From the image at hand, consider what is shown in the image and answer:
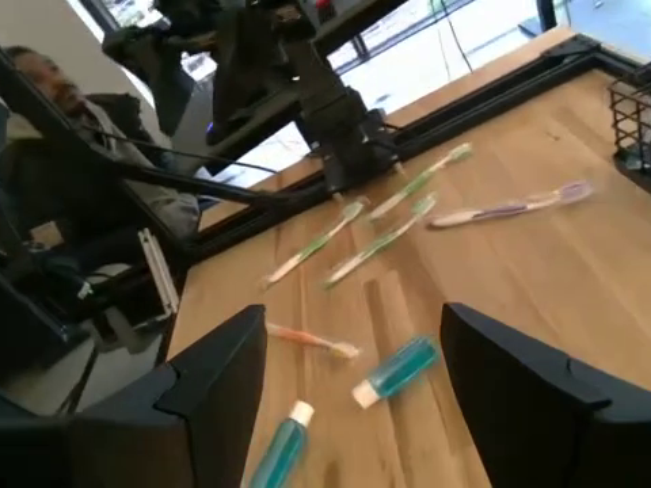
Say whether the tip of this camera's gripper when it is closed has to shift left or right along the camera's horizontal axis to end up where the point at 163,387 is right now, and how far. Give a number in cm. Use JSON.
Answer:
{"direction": "left", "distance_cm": 3.3}

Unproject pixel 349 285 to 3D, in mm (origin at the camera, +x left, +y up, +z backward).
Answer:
(-30, -53, -565)

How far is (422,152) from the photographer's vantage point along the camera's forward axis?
701mm

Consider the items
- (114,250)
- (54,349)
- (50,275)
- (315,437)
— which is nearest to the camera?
(315,437)

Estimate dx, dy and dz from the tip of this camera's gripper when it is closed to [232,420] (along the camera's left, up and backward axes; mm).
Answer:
(25, -13, 32)

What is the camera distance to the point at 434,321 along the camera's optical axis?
462 millimetres

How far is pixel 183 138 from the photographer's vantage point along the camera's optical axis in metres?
1.147

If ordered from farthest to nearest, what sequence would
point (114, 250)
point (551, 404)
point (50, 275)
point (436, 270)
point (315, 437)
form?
point (114, 250) > point (50, 275) > point (436, 270) > point (315, 437) > point (551, 404)

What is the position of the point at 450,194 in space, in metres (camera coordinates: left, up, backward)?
(-0.169, 0.067, -0.595)

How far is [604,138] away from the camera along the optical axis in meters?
0.529

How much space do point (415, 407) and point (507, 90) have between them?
0.538 meters

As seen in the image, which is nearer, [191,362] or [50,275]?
[191,362]

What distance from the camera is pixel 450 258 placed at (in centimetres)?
51.4

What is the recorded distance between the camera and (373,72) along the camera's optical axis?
339.3 centimetres

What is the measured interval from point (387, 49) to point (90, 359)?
3103 millimetres

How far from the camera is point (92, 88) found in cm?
335.7

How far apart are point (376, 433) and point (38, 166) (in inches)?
50.87

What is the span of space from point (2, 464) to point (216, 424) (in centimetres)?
3.7

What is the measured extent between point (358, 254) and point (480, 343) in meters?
0.513

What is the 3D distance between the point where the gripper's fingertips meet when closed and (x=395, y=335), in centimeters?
38.0

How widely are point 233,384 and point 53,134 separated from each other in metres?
0.685

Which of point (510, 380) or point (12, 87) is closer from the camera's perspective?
point (510, 380)

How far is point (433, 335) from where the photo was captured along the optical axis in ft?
1.478

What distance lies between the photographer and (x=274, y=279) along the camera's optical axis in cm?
64.7

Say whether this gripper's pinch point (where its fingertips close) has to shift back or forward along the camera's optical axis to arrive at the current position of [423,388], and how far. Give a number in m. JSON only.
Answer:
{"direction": "forward", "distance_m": 0.305}

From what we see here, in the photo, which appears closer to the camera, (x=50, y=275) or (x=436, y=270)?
(x=436, y=270)

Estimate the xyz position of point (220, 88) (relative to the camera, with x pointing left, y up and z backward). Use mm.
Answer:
(79, 117, -328)
